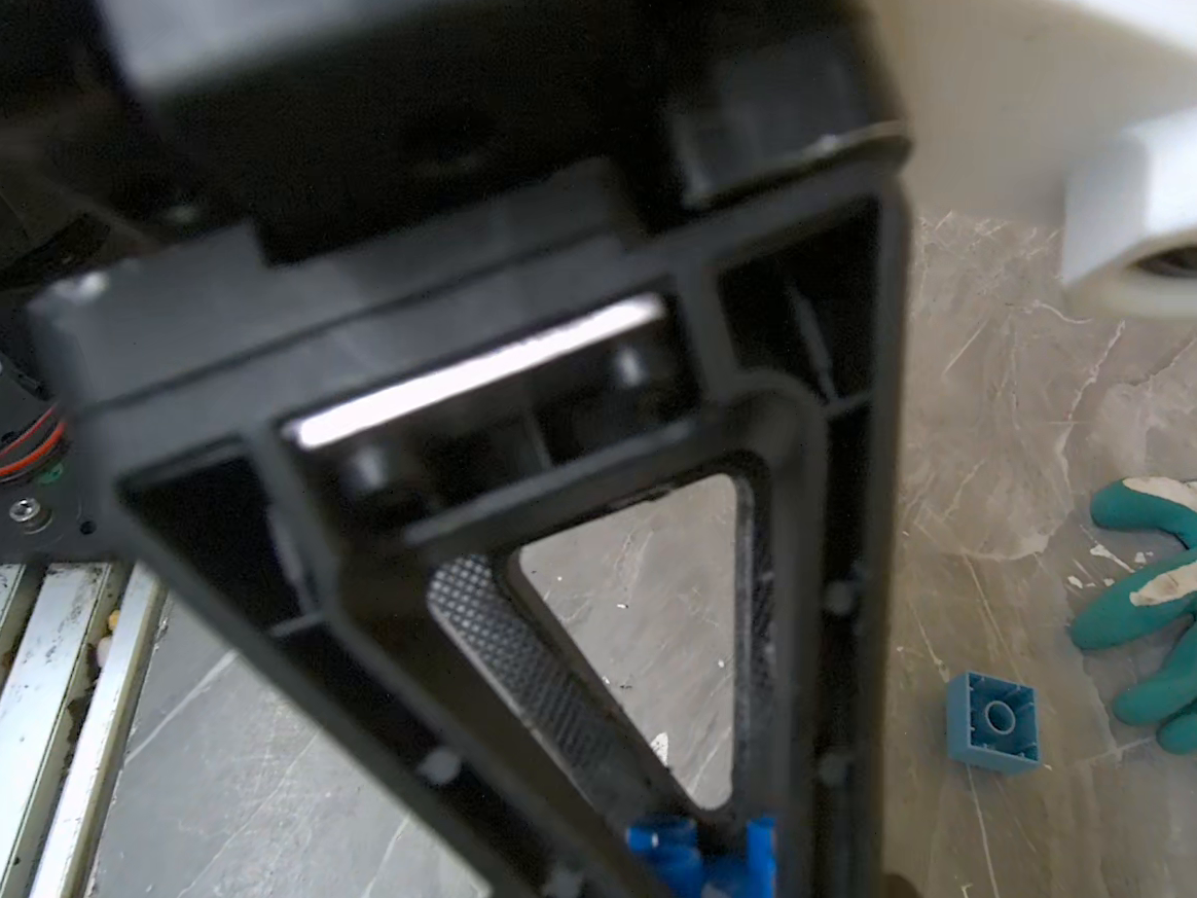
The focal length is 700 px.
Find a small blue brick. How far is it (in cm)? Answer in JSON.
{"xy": [993, 708], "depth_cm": 30.1}
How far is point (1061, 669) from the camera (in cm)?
33.7
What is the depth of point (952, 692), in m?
0.308
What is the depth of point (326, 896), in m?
0.244
